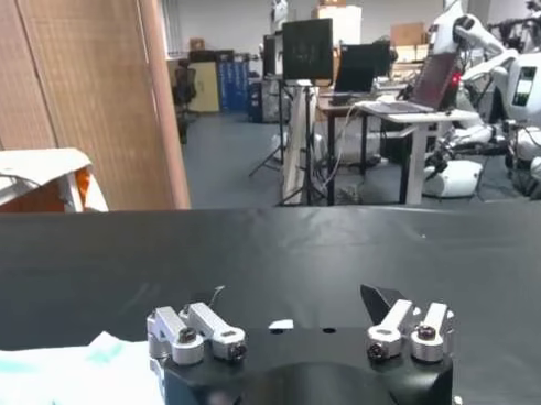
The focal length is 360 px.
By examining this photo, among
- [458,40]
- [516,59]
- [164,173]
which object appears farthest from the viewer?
[458,40]

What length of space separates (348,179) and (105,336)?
10.050ft

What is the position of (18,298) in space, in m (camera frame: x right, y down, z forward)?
(-0.297, 0.113, 0.426)

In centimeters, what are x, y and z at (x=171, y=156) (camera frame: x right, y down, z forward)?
(-45.1, -20.8, 166.4)

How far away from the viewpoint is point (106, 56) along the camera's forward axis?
5.747 ft

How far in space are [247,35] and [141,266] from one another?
21.632 ft

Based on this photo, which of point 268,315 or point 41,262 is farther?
point 41,262

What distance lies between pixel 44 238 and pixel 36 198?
756 millimetres

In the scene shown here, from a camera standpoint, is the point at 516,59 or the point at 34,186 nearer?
the point at 34,186

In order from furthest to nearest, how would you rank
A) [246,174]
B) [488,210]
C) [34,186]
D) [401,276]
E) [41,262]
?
[246,174], [34,186], [488,210], [41,262], [401,276]

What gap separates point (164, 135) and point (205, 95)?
513.8 centimetres

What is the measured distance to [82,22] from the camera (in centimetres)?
166.7

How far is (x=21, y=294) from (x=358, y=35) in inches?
270.56

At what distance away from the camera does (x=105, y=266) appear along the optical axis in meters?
0.48

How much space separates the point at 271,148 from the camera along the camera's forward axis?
4.37 metres

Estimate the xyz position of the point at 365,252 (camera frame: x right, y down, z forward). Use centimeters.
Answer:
(12.6, 6.7, 48.0)

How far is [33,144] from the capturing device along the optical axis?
186.3cm

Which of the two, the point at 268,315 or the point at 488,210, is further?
the point at 488,210

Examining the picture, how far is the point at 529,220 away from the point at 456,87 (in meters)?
1.20

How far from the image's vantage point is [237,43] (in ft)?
21.04

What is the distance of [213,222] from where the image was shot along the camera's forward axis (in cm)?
59.3

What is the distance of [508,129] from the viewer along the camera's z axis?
128.1cm

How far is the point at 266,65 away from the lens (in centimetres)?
307.3
